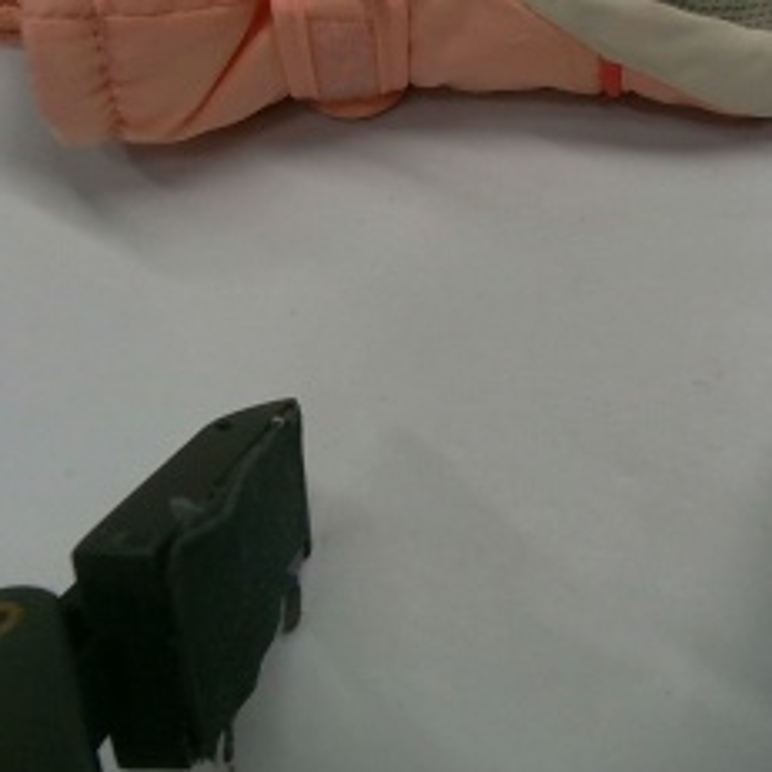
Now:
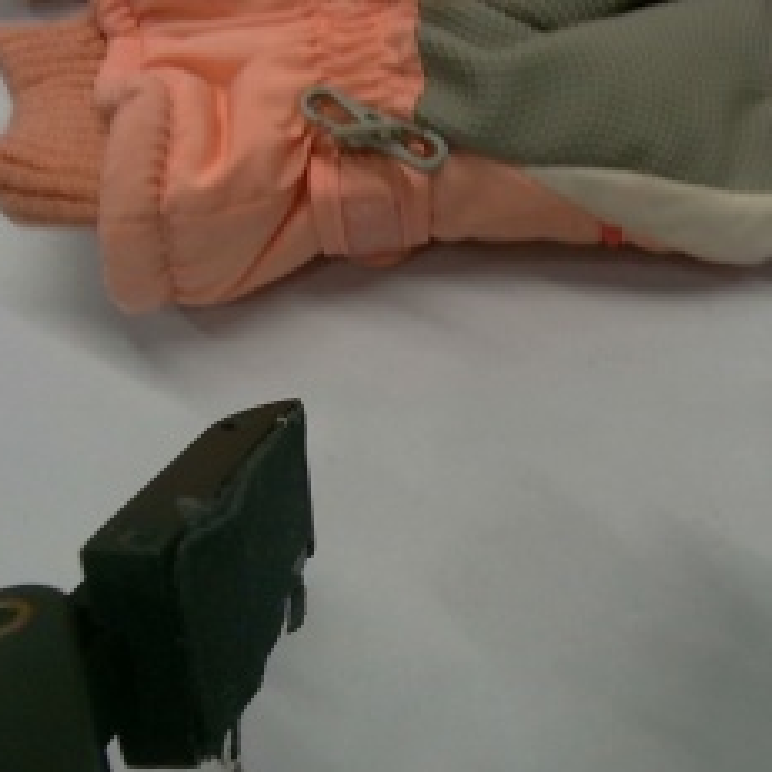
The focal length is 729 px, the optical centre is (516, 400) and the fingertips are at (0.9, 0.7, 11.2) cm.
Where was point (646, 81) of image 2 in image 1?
out of view
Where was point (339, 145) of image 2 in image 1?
out of view
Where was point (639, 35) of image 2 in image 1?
out of view
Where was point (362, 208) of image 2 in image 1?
[331, 30]
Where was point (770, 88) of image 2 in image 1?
out of view
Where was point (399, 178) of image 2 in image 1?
out of view
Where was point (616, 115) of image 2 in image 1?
out of view
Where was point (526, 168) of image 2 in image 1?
out of view
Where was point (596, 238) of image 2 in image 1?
[596, 85]
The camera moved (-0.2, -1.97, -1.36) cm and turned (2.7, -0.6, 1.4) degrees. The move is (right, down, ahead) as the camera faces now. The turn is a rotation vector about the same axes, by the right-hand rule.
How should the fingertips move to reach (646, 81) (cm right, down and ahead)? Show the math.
Match in image 1: out of view, so can't triangulate
Estimated depth ≈ 13.7 cm
Right of the camera = (x - centre x) · depth / focal length = (646 - 516) · 13.7 / 729 = 2.4 cm
Down from the camera = (y - centre y) · depth / focal length = (81 - 400) · 13.7 / 729 = -6.0 cm
From the fingertips = (right, down, depth) - fingertips = (2.4, -6.0, 13.7) - (0.9, 0.7, 11.2) = (1.5, -6.7, 2.5) cm
Would closing now pinch that exact spot? no
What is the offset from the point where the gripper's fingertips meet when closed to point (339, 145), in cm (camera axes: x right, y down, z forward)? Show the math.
Match in image 1: out of view, so can't triangulate
Estimated depth ≈ 13.5 cm
Right of the camera = (x - centre x) · depth / focal length = (339 - 516) · 13.5 / 729 = -3.3 cm
Down from the camera = (y - centre y) · depth / focal length = (145 - 400) · 13.5 / 729 = -4.7 cm
From the fingertips = (right, down, depth) - fingertips = (-3.3, -4.7, 13.5) - (0.9, 0.7, 11.2) = (-4.2, -5.4, 2.3) cm
Would closing now pinch that exact spot? no
